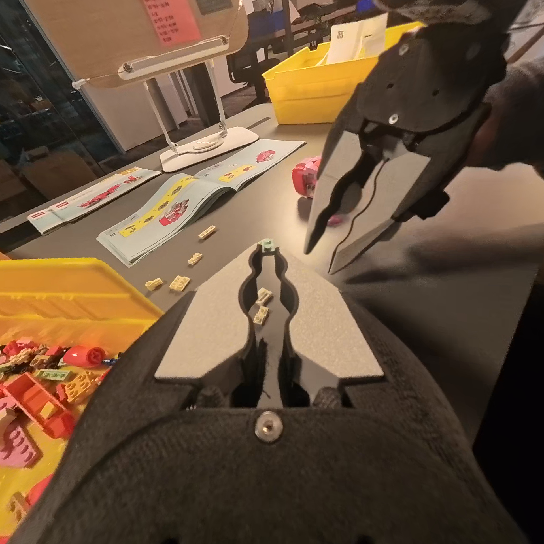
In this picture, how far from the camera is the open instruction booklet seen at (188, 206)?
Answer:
339 mm
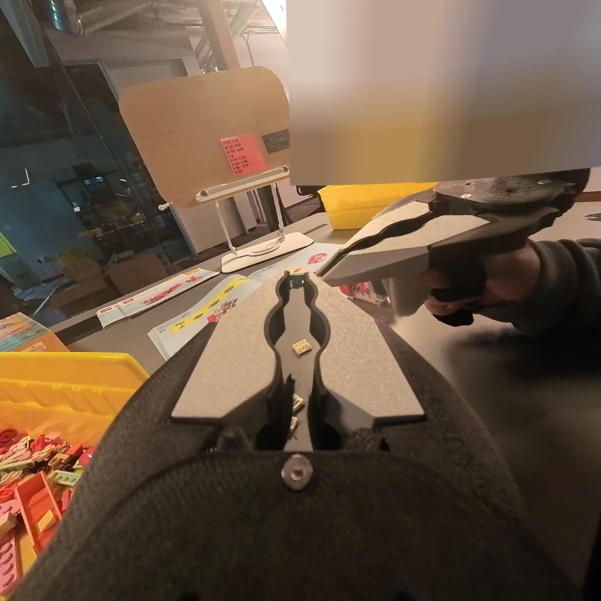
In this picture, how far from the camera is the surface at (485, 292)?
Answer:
184 mm
